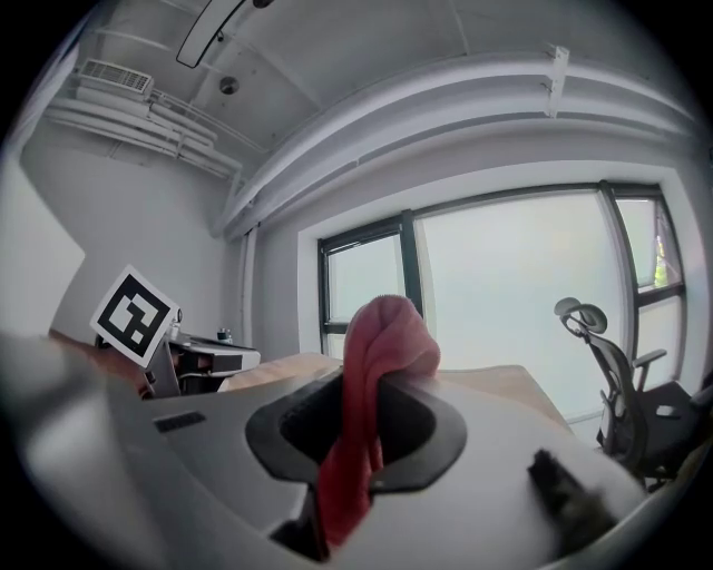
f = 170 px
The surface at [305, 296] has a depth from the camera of 4.8 ft.
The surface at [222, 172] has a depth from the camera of 4.6 ft.
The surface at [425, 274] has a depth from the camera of 3.9 ft.
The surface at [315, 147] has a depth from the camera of 3.0 ft.
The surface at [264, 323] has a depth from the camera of 5.4 ft.
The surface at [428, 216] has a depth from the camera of 4.0 ft.
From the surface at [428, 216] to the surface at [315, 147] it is 3.1 ft.
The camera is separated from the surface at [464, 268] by 3.4 ft.
